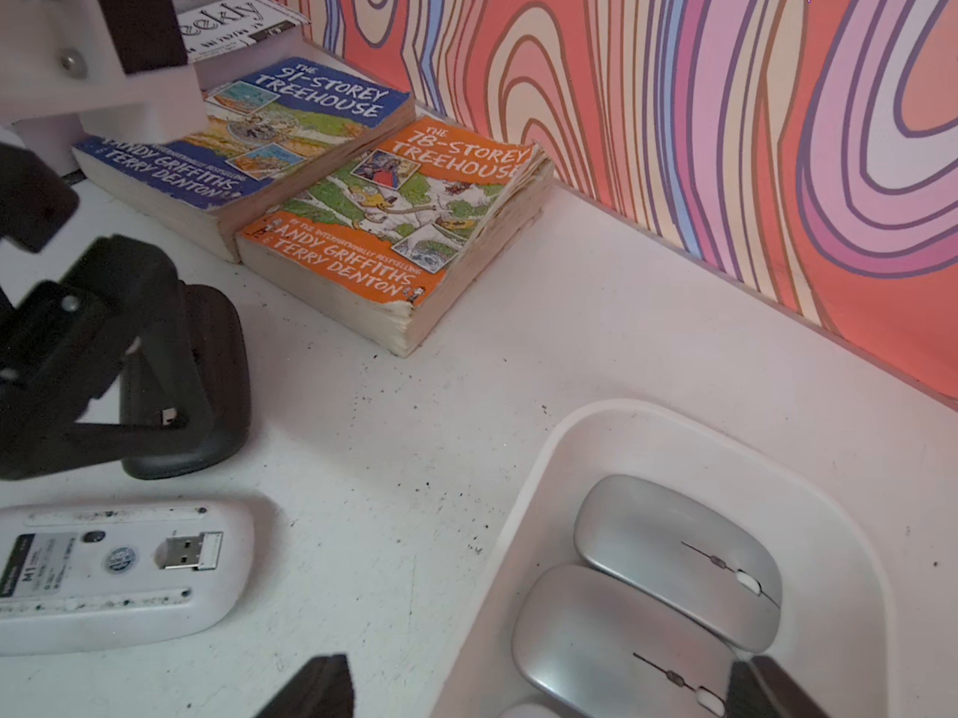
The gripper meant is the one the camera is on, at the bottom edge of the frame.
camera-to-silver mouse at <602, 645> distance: 22.5 cm
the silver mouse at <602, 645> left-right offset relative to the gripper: right 2.2 cm
